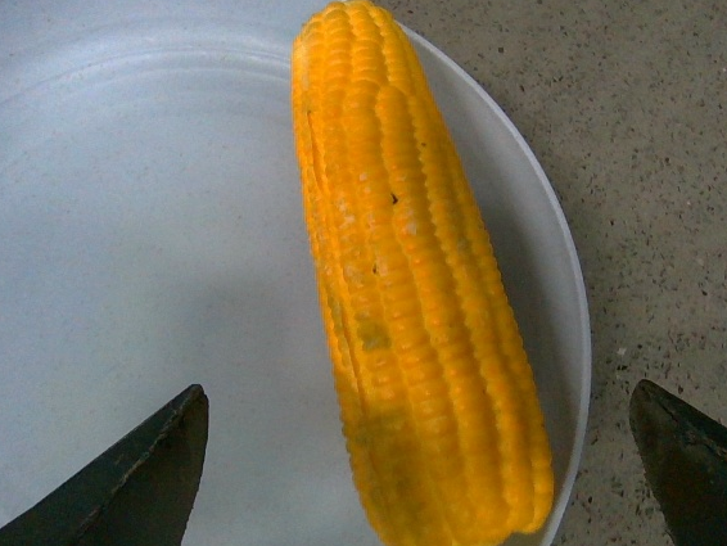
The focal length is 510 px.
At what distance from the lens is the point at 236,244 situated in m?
0.17

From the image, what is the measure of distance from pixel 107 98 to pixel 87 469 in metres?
0.14

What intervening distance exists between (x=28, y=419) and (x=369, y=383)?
0.10m

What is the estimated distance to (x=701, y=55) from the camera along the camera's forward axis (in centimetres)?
23.5

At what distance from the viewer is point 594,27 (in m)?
0.23

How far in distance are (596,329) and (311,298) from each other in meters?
0.10

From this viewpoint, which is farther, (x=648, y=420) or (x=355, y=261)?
(x=355, y=261)

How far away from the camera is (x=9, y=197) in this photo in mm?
158

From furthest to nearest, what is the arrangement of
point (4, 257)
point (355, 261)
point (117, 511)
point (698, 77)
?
point (698, 77) → point (4, 257) → point (355, 261) → point (117, 511)

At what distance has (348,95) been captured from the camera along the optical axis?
0.463ft

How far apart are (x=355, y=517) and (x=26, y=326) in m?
0.11

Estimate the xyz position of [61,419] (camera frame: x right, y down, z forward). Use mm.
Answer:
(-84, 41, 142)

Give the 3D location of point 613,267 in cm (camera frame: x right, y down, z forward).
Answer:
(9.4, -0.2, 19.1)

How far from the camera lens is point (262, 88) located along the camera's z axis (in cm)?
18.2

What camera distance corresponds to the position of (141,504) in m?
0.08

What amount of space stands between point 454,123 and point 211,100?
84 millimetres

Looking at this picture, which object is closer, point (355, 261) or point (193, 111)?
point (355, 261)

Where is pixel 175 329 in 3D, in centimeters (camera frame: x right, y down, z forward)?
(-5.7, 1.7, 15.5)

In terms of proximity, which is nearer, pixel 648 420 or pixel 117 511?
pixel 117 511

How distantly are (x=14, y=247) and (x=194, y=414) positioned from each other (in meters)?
0.10

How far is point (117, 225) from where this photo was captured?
161 millimetres

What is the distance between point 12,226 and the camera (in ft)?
0.51

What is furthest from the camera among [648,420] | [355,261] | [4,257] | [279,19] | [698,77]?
[698,77]
